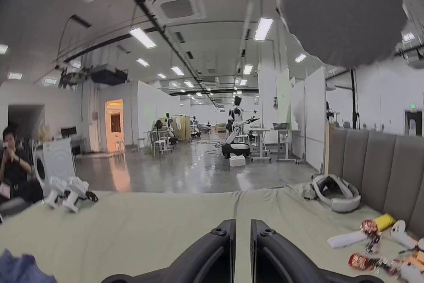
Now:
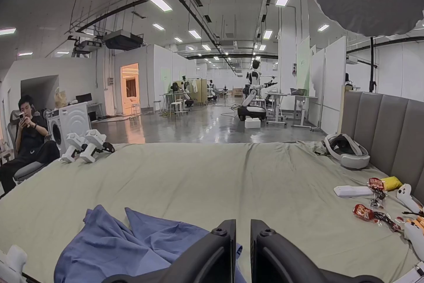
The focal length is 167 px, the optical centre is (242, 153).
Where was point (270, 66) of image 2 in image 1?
[251, 100]
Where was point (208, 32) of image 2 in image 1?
[191, 68]
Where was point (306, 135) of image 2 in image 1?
[292, 169]
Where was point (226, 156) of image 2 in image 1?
[213, 211]
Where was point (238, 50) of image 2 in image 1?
[219, 86]
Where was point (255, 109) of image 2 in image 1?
[239, 146]
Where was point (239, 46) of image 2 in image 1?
[221, 81]
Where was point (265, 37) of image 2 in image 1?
[245, 72]
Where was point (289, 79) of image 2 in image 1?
[271, 113]
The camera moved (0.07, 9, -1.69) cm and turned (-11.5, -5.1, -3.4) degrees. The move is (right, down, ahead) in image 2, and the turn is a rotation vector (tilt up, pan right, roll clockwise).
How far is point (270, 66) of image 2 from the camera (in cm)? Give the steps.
In image 1: (251, 100)
Lens distortion: too large to triangulate
Depth ≈ 645.1 cm
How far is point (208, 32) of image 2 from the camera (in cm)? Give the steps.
In image 1: (191, 68)
Lens distortion: too large to triangulate
Depth ≈ 626.8 cm
